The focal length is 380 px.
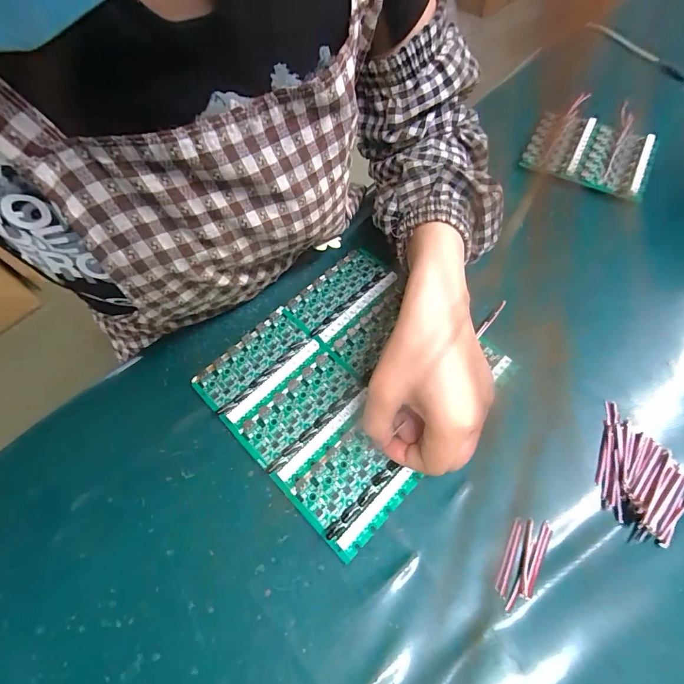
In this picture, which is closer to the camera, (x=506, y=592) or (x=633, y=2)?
(x=506, y=592)

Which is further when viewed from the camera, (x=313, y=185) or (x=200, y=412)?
(x=200, y=412)

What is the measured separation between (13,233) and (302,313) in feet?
0.676

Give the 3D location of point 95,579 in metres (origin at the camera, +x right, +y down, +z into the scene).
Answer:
(-0.171, 0.164, 0.261)

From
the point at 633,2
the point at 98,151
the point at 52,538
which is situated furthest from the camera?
the point at 633,2

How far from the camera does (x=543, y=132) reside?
1.403 feet

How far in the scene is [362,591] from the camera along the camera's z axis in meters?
0.252

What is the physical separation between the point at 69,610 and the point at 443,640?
0.248 meters

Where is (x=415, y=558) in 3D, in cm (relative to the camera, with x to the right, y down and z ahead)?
(5.0, 14.8, 25.8)

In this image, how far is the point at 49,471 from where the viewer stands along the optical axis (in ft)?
0.970

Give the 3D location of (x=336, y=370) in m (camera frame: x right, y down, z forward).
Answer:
(-0.005, 0.025, 0.322)

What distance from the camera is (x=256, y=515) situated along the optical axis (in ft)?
0.911

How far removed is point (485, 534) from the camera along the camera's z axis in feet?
0.856

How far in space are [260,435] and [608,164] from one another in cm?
45.3

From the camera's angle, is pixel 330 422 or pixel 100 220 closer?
pixel 100 220

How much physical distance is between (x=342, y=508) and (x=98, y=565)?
0.573 ft

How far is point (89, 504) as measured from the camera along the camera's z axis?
0.284 m

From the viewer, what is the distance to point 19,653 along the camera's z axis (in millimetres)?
245

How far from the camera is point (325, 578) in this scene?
10.11 inches

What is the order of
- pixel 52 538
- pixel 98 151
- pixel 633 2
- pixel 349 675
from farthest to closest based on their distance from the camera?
pixel 633 2
pixel 52 538
pixel 349 675
pixel 98 151

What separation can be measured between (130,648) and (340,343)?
0.836ft

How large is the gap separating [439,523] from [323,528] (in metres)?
0.082

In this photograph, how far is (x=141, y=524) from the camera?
0.278m
